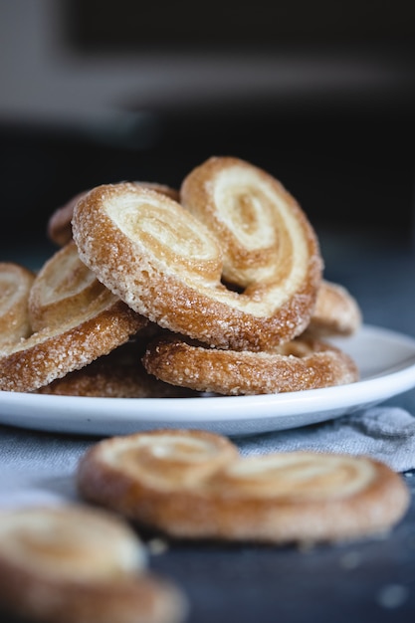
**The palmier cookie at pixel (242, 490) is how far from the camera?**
0.320 metres

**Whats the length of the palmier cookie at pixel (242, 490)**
0.080 metres

